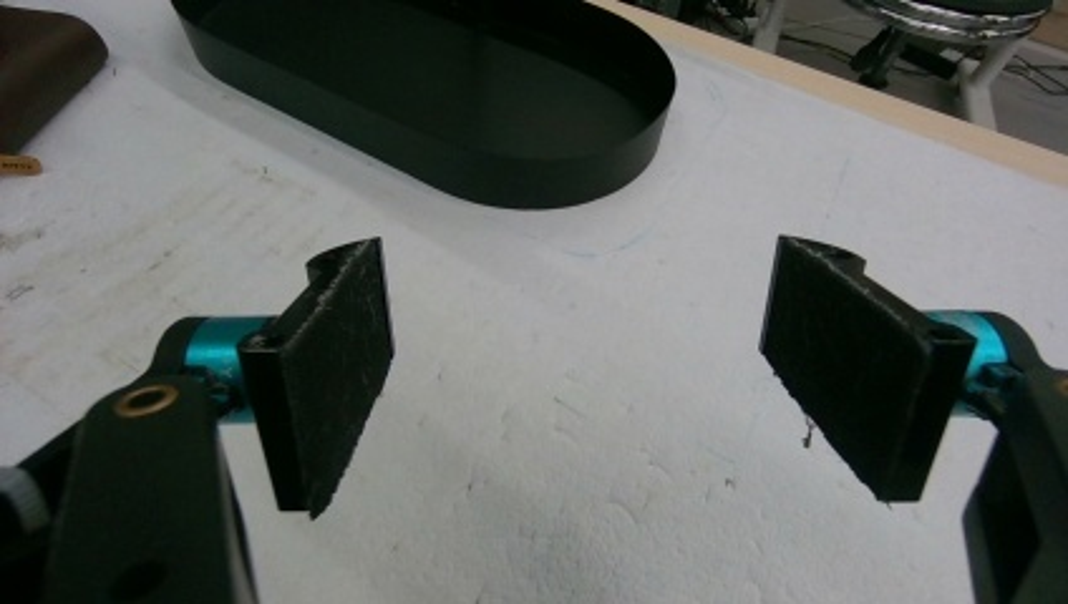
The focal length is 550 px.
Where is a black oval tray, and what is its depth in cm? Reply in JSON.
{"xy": [502, 94], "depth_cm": 30.6}
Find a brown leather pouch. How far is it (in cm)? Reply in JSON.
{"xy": [54, 51], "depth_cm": 27.2}
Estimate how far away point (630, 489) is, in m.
0.176
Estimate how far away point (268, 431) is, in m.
0.076
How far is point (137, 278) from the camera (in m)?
0.214
